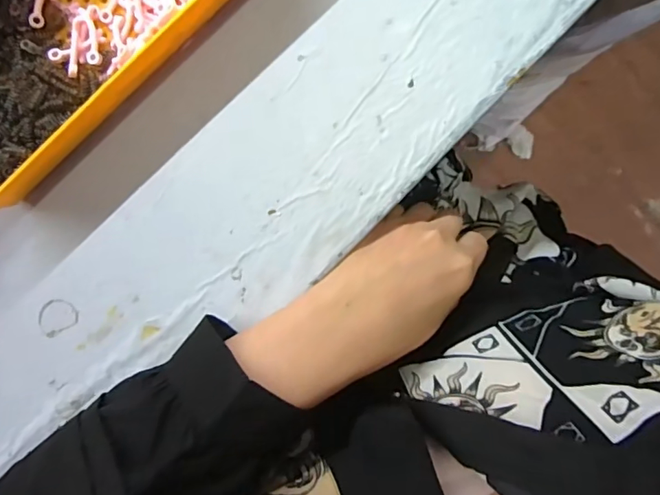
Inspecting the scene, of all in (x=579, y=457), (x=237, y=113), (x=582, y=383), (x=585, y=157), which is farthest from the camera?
(x=585, y=157)

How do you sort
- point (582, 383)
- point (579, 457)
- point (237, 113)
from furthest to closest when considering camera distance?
point (237, 113) > point (582, 383) > point (579, 457)

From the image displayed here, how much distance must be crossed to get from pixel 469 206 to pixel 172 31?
0.277 m

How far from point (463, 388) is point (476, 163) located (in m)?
0.843

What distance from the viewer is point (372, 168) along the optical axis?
0.950 ft

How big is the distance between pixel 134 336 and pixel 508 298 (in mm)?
237

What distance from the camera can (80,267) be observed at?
11.41 inches

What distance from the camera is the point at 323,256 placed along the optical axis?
29.4 cm

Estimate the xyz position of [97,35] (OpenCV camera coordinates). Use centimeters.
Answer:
(-12.8, -11.7, 25.5)

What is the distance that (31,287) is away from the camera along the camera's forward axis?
28.8cm

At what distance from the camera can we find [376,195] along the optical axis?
29.1cm

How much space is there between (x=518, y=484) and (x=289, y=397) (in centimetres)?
10.8

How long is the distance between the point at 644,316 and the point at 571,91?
885 millimetres

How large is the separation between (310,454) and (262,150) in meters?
0.188

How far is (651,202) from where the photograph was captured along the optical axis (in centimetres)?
105.8

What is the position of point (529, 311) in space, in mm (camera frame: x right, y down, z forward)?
(118, 37, 309)

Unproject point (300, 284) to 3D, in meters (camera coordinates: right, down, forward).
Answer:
(-0.019, 0.022, 0.295)

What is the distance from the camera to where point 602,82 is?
997 mm

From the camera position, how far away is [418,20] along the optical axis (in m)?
0.279

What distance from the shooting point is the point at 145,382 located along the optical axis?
26.4 centimetres

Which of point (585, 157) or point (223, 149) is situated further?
point (585, 157)

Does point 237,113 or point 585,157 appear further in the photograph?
point 585,157
